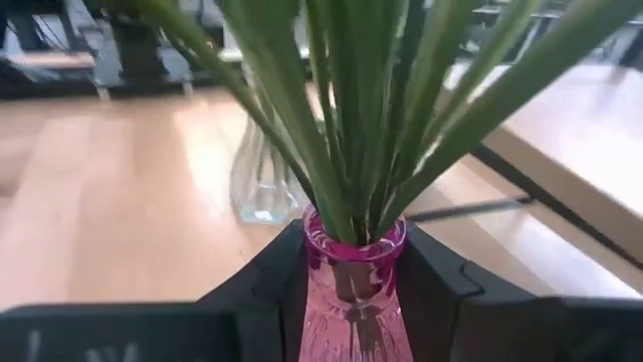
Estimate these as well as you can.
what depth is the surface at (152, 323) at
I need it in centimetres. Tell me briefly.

3.3 centimetres or so.

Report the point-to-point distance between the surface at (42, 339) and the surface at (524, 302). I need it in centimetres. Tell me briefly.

Close to 5.9 centimetres.

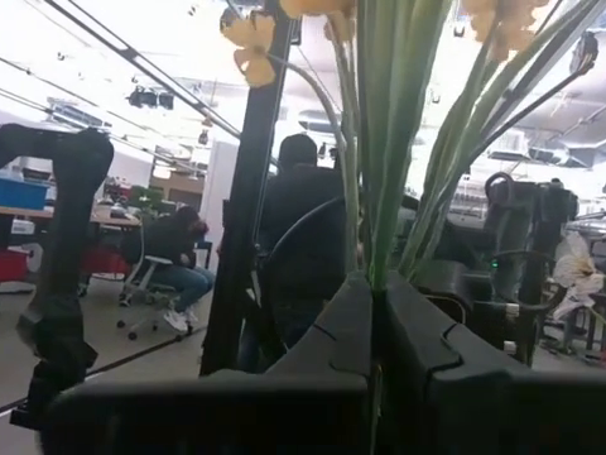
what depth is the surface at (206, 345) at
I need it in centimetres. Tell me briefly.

52.9 centimetres or so.

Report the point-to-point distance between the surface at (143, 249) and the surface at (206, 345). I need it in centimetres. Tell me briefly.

Close to 342.9 centimetres.

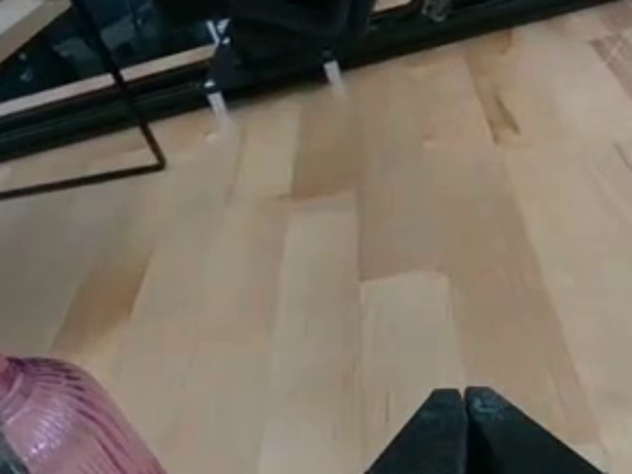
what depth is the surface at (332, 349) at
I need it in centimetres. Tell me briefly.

34.0 centimetres or so.

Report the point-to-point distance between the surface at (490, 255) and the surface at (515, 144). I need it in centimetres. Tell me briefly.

Close to 11.6 centimetres.

